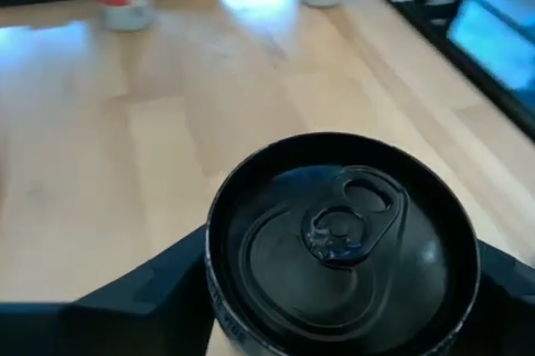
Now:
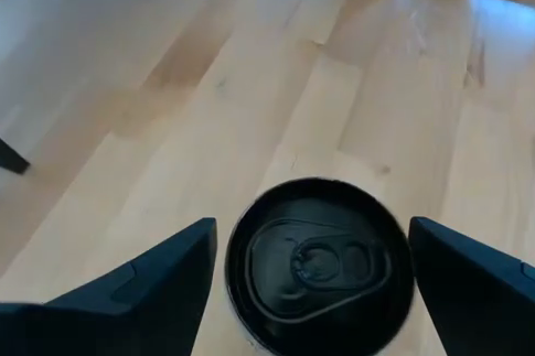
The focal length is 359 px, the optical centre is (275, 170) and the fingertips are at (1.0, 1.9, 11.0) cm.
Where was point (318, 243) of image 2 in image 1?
[320, 211]
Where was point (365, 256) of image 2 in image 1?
[368, 187]
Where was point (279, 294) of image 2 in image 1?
[337, 300]
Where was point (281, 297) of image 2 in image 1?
[341, 302]
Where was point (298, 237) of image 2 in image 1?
[290, 228]
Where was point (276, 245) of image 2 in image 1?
[274, 252]
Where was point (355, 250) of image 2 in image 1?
[355, 190]
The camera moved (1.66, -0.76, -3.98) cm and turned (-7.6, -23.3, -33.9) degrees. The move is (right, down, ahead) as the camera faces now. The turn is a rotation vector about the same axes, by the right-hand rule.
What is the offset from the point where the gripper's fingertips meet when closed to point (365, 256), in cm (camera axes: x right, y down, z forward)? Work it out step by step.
Match in image 1: (368, 187)
Lens distortion: small
Corrected for the turn = (368, 187) rotated by (7.6, 23.3, 33.9) degrees = (524, 247)
Parallax in x = 524 − 365 = 159 px
Pixels from centre = 524 − 275 = 249 px
Depth = (focal length × move right − pixels from centre × move ahead) ÷ parallax = (359 × 1.66 − 249 × (-3.98)) ÷ 159 = (595.94 − (-991.02)) ÷ 159 = 1586.96 ÷ 159 = 10.0 cm
Right of the camera = (x − centre x) × depth ÷ focal length = (365 − 275) × 10.0 ÷ 359 = 2.5 cm
Down from the camera = (y − centre y) × depth ÷ focal length = (256 − 170) × 10.0 ÷ 359 = 2.4 cm
From the fingertips = (right, down, depth) − fingertips = (2.5, 2.4, 10.0) − (1.0, 1.9, 11.0) = (1.5, 0.5, -1.0) cm
If I closed now, would that point be between the fingertips? yes
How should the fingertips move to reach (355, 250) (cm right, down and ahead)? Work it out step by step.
Match in image 1: (355, 190)
Lens distortion: small
Corrected for the turn = (355, 190) rotated by (7.6, 23.3, 33.9) degrees = (506, 240)
Parallax in x = 506 − 355 = 151 px
Pixels from centre = 506 − 275 = 231 px
Depth = (focal length × move right − pixels from centre × move ahead) ÷ parallax = (359 × 1.66 − 231 × (-3.98)) ÷ 151 = (595.94 − (-919.38)) ÷ 151 = 1515.32 ÷ 151 = 10.0 cm
Right of the camera = (x − centre x) × depth ÷ focal length = (355 − 275) × 10.0 ÷ 359 = 2.2 cm
Down from the camera = (y − centre y) × depth ÷ focal length = (250 − 170) × 10.0 ÷ 359 = 2.2 cm
From the fingertips = (right, down, depth) − fingertips = (2.2, 2.2, 10.0) − (1.0, 1.9, 11.0) = (1.2, 0.3, -1.0) cm
If I closed now, would that point be between the fingertips? yes
